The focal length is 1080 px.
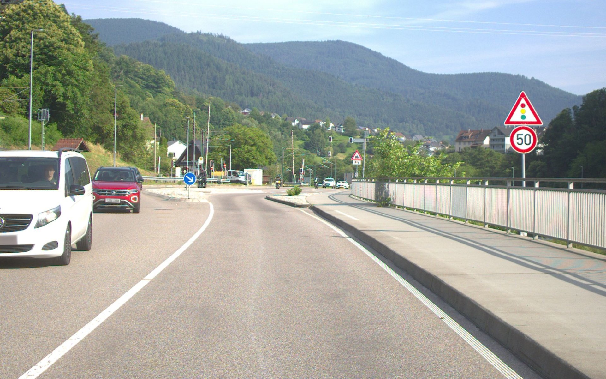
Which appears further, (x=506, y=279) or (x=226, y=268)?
(x=226, y=268)

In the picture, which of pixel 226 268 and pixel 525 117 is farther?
pixel 525 117

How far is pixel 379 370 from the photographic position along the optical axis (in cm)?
832

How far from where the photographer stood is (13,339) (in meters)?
9.58

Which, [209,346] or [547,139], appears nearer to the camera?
[209,346]

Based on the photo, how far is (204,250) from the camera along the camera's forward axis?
65.7ft

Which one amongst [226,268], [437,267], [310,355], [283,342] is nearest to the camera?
[310,355]

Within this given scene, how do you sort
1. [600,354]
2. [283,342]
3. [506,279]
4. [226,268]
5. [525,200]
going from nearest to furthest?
[600,354] < [283,342] < [506,279] < [226,268] < [525,200]

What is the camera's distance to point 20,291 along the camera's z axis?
13417 millimetres

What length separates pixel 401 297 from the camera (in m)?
13.1

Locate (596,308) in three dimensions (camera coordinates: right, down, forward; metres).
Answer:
(2.90, 1.20, 10.62)

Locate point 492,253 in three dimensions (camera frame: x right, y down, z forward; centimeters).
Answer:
(311, 109, 1753)

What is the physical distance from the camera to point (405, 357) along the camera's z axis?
8888 mm

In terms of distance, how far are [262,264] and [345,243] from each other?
18.5 ft

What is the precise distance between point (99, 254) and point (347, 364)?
1093 cm

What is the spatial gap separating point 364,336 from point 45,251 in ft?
27.6

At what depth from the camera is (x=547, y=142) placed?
2316 centimetres

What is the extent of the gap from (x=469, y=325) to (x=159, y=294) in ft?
13.1

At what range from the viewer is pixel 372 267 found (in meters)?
17.1

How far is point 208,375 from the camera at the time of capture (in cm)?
800

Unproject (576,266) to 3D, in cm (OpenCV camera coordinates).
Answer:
(389, 113, 1526)

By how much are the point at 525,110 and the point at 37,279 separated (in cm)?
1224

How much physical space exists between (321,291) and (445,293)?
155 centimetres
